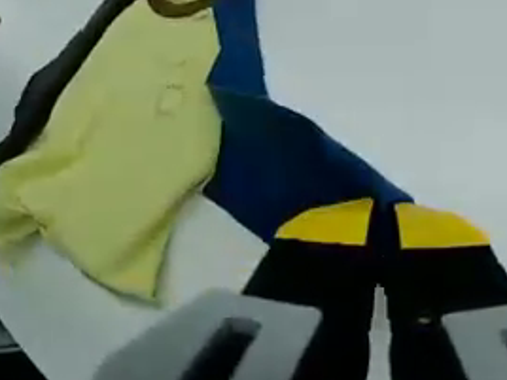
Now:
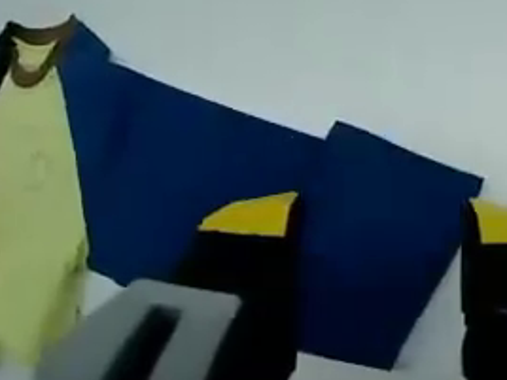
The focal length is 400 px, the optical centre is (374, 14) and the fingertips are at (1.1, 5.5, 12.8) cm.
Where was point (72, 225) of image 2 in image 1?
[197, 159]
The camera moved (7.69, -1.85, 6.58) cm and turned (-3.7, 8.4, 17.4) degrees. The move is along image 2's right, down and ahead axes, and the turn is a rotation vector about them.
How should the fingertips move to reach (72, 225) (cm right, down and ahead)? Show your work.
Match in image 1: (197, 159)
Lens distortion: too large to triangulate
Depth by eye ≈ 18.4 cm
Right of the camera ≈ -20.5 cm
Down from the camera ≈ 14.4 cm
From the fingertips = (right, down, depth) - fingertips = (-20.5, 14.4, 18.4) - (1.1, 5.5, 12.8) = (-21.6, 8.9, 5.6) cm
If I closed now, would that point be between the fingertips? no
